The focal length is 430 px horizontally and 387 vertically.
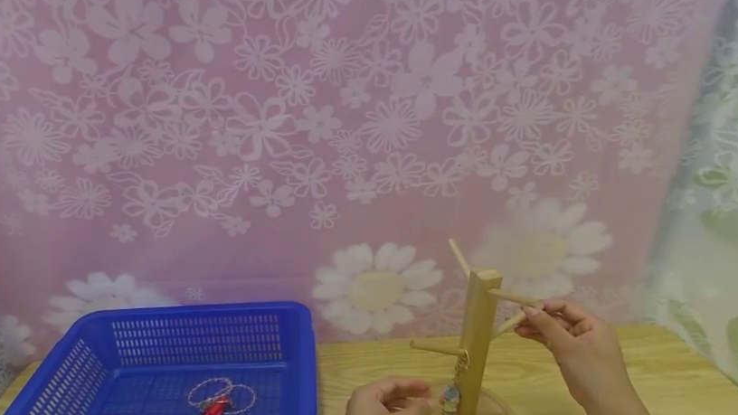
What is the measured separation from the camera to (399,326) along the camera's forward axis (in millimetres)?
680

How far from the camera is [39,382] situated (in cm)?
45.6

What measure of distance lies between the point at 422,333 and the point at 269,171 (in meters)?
0.37

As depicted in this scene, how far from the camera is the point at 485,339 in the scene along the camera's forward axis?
0.47m

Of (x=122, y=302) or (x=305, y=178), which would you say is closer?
(x=305, y=178)

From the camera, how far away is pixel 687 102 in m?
0.58

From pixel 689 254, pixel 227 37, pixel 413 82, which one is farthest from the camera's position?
pixel 689 254

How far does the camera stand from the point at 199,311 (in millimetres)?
590

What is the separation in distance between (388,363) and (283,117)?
1.395 ft

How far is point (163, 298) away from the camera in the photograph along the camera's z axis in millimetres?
591

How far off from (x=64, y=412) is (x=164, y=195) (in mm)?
334

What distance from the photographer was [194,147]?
1.565 ft

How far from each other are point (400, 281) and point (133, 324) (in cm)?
39.8

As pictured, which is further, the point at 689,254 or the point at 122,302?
the point at 689,254

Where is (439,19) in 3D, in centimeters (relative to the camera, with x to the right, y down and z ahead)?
(6.7, -20.9, 46.6)

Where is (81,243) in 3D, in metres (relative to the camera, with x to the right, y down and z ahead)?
(-0.375, 0.052, 0.510)

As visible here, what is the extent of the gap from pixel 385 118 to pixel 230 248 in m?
0.27

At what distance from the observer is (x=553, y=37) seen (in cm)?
50.5

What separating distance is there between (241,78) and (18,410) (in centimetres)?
48.6

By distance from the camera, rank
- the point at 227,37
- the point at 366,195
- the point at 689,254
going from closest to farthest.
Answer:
the point at 227,37 → the point at 366,195 → the point at 689,254

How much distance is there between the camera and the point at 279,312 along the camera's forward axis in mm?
599

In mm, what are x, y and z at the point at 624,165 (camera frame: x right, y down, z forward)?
(299, -55, 595)
